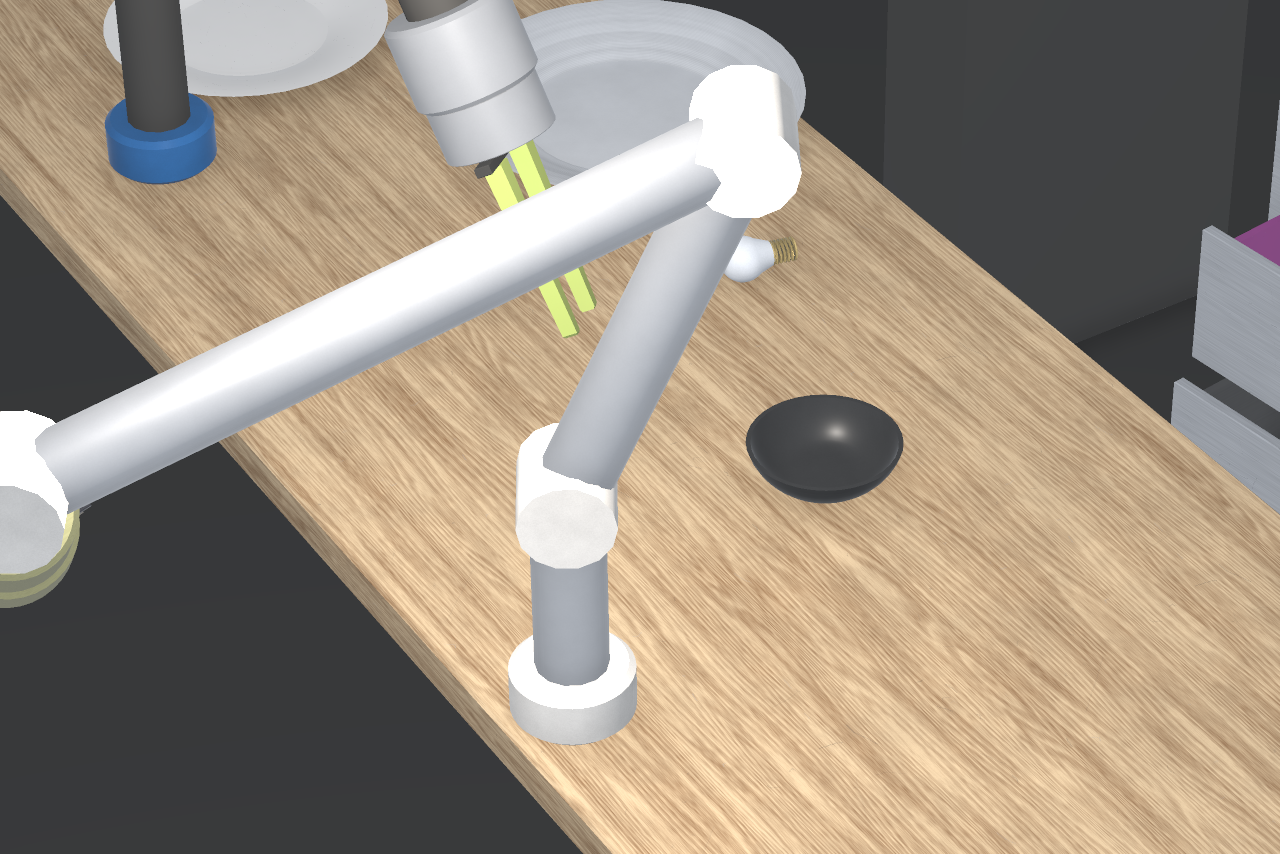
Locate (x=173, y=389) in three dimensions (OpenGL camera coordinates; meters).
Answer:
(-0.232, 0.019, -2.005)

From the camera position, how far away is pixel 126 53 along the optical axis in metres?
2.73

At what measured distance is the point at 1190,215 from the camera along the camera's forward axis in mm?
4152

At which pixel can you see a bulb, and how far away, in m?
(759,257), 2.651 m

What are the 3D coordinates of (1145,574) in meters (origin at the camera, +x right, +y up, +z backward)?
(0.304, -0.089, -2.420)

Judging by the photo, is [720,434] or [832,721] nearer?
[832,721]

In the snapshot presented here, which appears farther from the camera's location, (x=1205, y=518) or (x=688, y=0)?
(x=688, y=0)

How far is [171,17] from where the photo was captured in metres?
2.71

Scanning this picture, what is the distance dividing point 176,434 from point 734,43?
96.1 cm

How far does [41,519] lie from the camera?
77.75 inches

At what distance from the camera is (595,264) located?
8.814ft

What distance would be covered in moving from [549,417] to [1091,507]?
348 millimetres

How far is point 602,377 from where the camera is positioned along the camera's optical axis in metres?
2.17

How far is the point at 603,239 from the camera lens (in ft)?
6.76

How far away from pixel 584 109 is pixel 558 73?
0.05 m

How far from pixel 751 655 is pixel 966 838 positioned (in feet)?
0.64

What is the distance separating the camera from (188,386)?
2006 millimetres

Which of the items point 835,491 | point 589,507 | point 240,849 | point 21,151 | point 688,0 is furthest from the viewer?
point 688,0
